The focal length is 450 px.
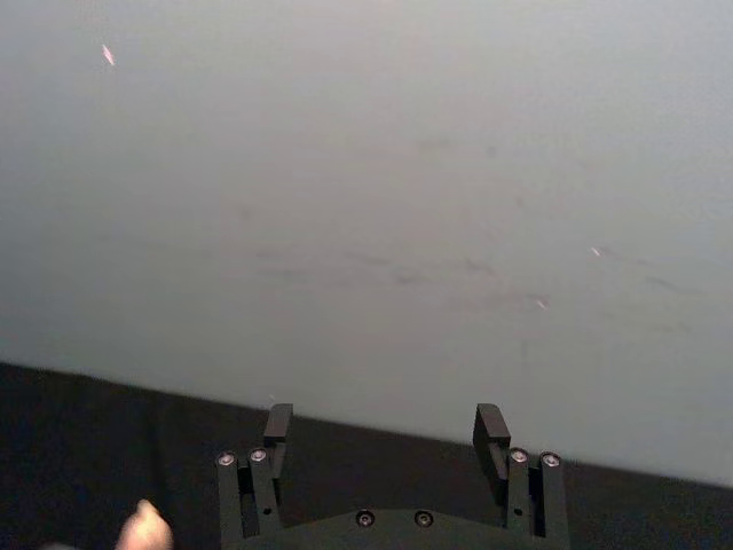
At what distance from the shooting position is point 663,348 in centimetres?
38.2

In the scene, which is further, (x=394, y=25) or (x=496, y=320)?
(x=496, y=320)

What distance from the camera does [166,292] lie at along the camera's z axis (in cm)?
48.9

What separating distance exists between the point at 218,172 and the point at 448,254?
0.755 feet

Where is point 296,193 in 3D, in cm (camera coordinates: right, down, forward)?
(-6.3, -7.6, 41.7)

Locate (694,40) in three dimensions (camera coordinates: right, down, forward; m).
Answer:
(0.228, -0.162, 0.309)

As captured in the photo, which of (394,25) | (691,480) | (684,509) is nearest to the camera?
(394,25)

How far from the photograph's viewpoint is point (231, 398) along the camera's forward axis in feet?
1.682

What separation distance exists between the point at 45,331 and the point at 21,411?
10.9cm

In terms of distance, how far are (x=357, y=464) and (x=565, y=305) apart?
23.6cm

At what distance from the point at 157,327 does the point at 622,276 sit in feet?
1.545

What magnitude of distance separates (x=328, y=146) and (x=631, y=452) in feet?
1.306

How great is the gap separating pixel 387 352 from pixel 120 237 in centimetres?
30.9

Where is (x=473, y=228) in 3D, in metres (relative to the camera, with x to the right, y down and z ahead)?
(0.094, -0.040, 0.387)

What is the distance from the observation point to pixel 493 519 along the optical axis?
361 millimetres

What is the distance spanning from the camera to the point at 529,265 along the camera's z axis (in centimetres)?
38.6

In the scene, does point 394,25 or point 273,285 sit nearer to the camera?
point 394,25

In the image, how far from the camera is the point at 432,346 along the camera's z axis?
432 millimetres

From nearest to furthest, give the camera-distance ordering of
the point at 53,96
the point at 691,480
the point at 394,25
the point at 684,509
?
1. the point at 394,25
2. the point at 684,509
3. the point at 691,480
4. the point at 53,96

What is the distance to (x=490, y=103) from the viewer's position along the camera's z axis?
35.3 centimetres

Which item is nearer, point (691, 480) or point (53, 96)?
point (691, 480)

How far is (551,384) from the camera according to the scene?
416 mm

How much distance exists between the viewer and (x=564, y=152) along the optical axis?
0.352 m
